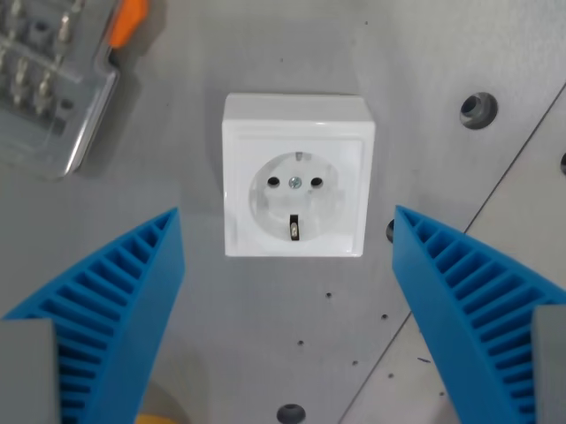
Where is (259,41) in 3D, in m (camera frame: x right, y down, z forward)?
(-0.012, -0.080, 0.243)

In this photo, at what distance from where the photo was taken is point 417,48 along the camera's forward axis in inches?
9.76

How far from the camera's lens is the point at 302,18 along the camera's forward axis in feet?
0.79

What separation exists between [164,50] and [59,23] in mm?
44

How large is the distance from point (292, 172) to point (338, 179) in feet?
0.07

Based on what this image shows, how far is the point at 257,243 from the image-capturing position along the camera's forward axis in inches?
9.00

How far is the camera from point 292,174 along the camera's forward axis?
234 mm

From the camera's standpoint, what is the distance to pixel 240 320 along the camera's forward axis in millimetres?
306

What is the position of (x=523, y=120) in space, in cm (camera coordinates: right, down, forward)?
(11.7, -4.8, 26.5)

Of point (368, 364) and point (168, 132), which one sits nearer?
point (168, 132)

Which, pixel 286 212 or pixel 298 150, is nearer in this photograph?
pixel 298 150

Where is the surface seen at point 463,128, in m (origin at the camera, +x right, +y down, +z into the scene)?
(0.088, -0.044, 0.265)

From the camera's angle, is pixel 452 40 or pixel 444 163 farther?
pixel 444 163

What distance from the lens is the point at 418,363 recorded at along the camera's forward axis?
325 mm

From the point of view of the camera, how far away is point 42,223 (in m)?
0.28

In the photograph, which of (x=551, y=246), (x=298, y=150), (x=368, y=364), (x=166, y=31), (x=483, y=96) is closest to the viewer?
(x=298, y=150)

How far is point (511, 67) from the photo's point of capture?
0.25m

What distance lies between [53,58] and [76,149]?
40 millimetres

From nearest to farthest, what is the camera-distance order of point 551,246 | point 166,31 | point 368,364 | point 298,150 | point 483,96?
point 298,150 → point 166,31 → point 483,96 → point 551,246 → point 368,364

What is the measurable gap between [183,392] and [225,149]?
0.18 m

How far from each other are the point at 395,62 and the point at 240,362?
7.48 inches

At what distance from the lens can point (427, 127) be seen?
0.26 m

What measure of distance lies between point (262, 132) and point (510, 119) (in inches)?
5.19
